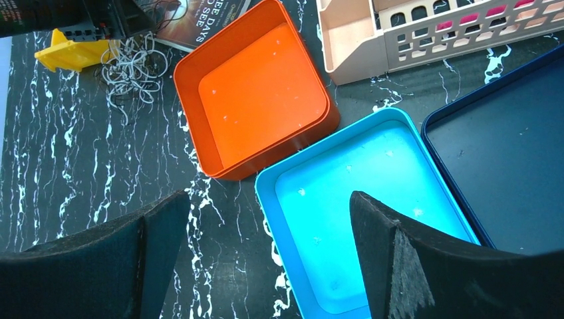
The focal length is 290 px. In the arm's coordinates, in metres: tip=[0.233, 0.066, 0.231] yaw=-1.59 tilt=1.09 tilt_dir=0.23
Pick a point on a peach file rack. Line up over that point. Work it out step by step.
Peach file rack: pixel (367, 51)
Going straight down, the gripper lands at: (352, 203)
Error right in the picture ≈ 0.035 m
Error up in the picture ≈ 0.154 m
Picture right, in the arm's axes = (cos(yaw), sin(yaw)) = (cos(-1.59), sin(-1.59)) = (-0.019, -1.000)
Picture up, in the arm's axes = (-sin(yaw), cos(yaw)) = (1.000, -0.019)
Move = error right · picture right + error up · picture up = 0.035 · (-0.019, -1.000) + 0.154 · (1.000, -0.019) = (0.153, -0.038) m
Target = tip + move = (0.233, 0.066) + (0.153, -0.038) = (0.386, 0.028) m
Length of the move = √(0.153² + (-0.038)²) = 0.158 m
Lined up already (within 0.02 m)? 0.158 ≥ 0.02, so no
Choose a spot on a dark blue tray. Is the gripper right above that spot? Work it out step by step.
Dark blue tray: pixel (492, 135)
Going straight down, the gripper lands at: (352, 203)
Error right in the picture ≈ 0.148 m
Error up in the picture ≈ 0.067 m
Picture right, in the arm's axes = (cos(yaw), sin(yaw)) = (cos(-1.59), sin(-1.59)) = (-0.019, -1.000)
Picture up, in the arm's axes = (-sin(yaw), cos(yaw)) = (1.000, -0.019)
Move = error right · picture right + error up · picture up = 0.148 · (-0.019, -1.000) + 0.067 · (1.000, -0.019) = (0.064, -0.149) m
Target = tip + move = (0.233, 0.066) + (0.064, -0.149) = (0.297, -0.083) m
Length of the move = √(0.064² + (-0.149)²) = 0.162 m
Lined up (within 0.02 m)? 0.162 ≥ 0.02, so no
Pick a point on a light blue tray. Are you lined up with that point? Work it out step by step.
Light blue tray: pixel (372, 159)
Going straight down, the gripper lands at: (352, 203)
Error right in the picture ≈ 0.026 m
Error up in the picture ≈ 0.051 m
Picture right, in the arm's axes = (cos(yaw), sin(yaw)) = (cos(-1.59), sin(-1.59)) = (-0.019, -1.000)
Picture up, in the arm's axes = (-sin(yaw), cos(yaw)) = (1.000, -0.019)
Move = error right · picture right + error up · picture up = 0.026 · (-0.019, -1.000) + 0.051 · (1.000, -0.019) = (0.051, -0.027) m
Target = tip + move = (0.233, 0.066) + (0.051, -0.027) = (0.284, 0.039) m
Length of the move = √(0.051² + (-0.027)²) = 0.058 m
Lined up (within 0.02 m)? 0.058 ≥ 0.02, so no
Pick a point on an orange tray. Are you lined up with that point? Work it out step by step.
Orange tray: pixel (261, 112)
Going straight down, the gripper lands at: (352, 203)
Error right in the picture ≈ -0.122 m
Error up in the picture ≈ 0.130 m
Picture right, in the arm's axes = (cos(yaw), sin(yaw)) = (cos(-1.59), sin(-1.59)) = (-0.019, -1.000)
Picture up, in the arm's axes = (-sin(yaw), cos(yaw)) = (1.000, -0.019)
Move = error right · picture right + error up · picture up = -0.122 · (-0.019, -1.000) + 0.130 · (1.000, -0.019) = (0.132, 0.120) m
Target = tip + move = (0.233, 0.066) + (0.132, 0.120) = (0.365, 0.186) m
Length of the move = √(0.132² + 0.120²) = 0.178 m
Lined up (within 0.02 m)? 0.178 ≥ 0.02, so no
